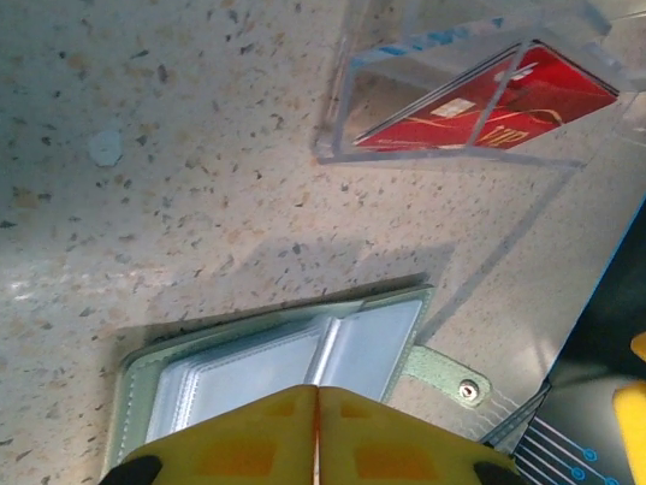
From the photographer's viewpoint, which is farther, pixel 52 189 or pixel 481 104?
pixel 481 104

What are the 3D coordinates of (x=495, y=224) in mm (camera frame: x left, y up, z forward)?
(-98, 10, 270)

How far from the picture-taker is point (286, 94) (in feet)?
0.410

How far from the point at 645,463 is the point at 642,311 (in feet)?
2.047

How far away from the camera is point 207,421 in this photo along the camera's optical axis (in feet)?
0.241

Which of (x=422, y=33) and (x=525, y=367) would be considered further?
(x=525, y=367)

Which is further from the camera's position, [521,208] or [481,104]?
[521,208]

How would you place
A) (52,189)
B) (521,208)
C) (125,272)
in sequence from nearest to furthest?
(52,189)
(125,272)
(521,208)

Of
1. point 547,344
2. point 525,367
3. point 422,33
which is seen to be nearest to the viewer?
point 422,33

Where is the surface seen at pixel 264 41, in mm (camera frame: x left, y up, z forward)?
(14, 49, 113)

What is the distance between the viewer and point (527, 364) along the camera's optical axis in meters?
0.523

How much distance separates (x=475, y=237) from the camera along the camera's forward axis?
0.851ft

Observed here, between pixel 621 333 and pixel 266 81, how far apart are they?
70.8 cm

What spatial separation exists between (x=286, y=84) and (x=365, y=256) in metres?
0.084

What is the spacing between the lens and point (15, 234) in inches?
3.62

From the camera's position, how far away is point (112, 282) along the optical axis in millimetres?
113

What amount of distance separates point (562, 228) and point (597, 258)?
0.662 ft

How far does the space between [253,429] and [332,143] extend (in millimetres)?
95

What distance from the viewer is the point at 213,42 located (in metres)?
0.104

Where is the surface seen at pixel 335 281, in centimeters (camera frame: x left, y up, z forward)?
(-0.5, -1.5, 18.1)

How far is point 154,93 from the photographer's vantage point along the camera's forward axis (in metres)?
0.099

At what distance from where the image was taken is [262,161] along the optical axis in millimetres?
129

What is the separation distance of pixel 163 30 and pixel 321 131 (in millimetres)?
56
